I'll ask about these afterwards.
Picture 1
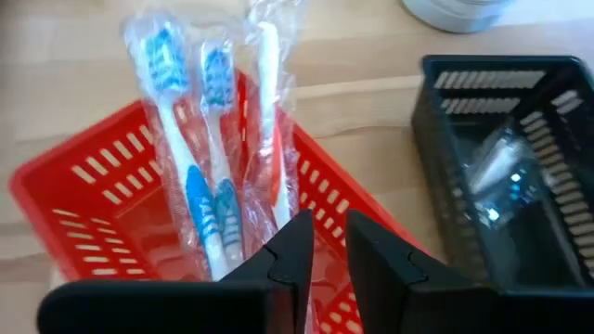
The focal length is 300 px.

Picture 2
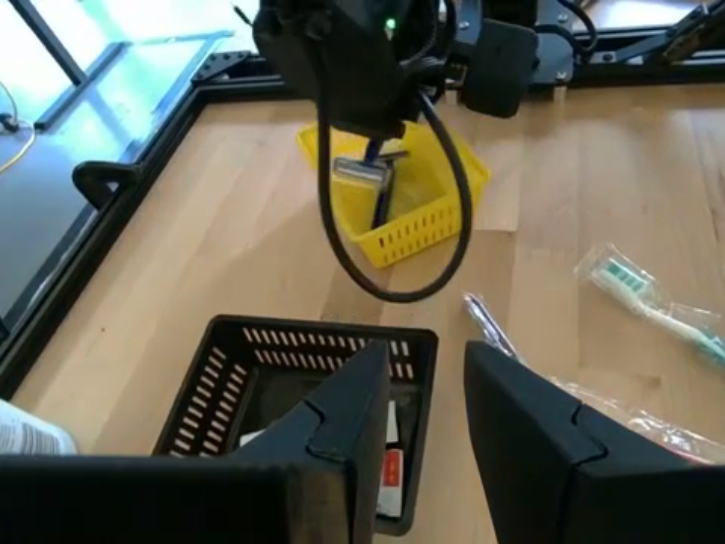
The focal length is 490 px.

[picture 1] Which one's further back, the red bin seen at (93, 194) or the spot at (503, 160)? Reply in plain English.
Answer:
Looking at the red bin seen at (93, 194) and the spot at (503, 160), the one further back is the spot at (503, 160).
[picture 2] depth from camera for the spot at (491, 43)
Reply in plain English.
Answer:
The spot at (491, 43) appears at a camera distance of 30.6 cm.
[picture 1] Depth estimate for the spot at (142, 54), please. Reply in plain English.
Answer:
Looking through the camera, the spot at (142, 54) is about 13.0 cm away.
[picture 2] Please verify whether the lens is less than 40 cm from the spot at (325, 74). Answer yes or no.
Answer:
Yes.
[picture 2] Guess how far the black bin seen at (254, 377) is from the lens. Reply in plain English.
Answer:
Measured from the camera, the black bin seen at (254, 377) is 35.7 cm away.
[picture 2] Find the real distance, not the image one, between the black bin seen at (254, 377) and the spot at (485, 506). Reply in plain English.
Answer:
From the black bin seen at (254, 377) to the spot at (485, 506) it is 17.9 cm.
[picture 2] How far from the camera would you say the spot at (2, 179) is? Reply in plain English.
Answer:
The estimated depth of the spot at (2, 179) from the camera is 229.7 cm.
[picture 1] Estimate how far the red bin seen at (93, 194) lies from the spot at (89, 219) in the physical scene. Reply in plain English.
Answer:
The segment joining the spot at (89, 219) and the red bin seen at (93, 194) has a length of 1.3 cm.
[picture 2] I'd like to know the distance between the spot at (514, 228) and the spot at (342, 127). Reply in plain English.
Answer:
The vector from the spot at (514, 228) to the spot at (342, 127) has a length of 17.8 cm.
